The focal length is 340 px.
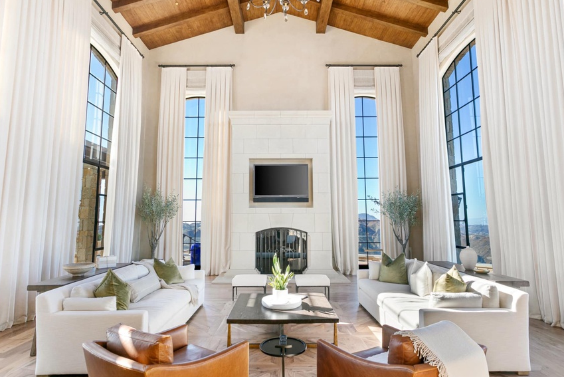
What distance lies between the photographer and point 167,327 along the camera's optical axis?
337 centimetres

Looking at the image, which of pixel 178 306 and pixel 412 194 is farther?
pixel 412 194

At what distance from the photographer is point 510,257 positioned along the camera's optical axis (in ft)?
14.9

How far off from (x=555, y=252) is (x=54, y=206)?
6321 mm

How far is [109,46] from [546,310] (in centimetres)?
799

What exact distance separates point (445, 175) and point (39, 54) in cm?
683

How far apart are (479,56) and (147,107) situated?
22.7 feet

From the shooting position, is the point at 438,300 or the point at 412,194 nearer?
the point at 438,300

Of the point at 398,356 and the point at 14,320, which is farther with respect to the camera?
the point at 14,320

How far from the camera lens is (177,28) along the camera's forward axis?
307 inches

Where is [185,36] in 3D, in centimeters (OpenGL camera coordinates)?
(-236, 371, -821)

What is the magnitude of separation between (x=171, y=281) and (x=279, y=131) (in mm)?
4185

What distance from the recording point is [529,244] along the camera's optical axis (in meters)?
4.25

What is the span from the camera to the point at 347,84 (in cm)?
804

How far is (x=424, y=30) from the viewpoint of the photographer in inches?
293

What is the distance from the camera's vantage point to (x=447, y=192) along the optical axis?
650 centimetres

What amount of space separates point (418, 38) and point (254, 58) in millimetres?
3889

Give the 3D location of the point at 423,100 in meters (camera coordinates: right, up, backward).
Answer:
(3.06, 1.92, -7.29)

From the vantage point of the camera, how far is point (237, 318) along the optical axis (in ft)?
9.93

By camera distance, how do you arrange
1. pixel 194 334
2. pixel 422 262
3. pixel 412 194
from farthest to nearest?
pixel 412 194, pixel 422 262, pixel 194 334

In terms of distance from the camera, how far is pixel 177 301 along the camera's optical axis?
3.76m

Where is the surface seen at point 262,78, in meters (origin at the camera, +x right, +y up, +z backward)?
(-0.49, 2.68, -8.20)

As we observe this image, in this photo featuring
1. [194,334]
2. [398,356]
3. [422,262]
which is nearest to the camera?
[398,356]
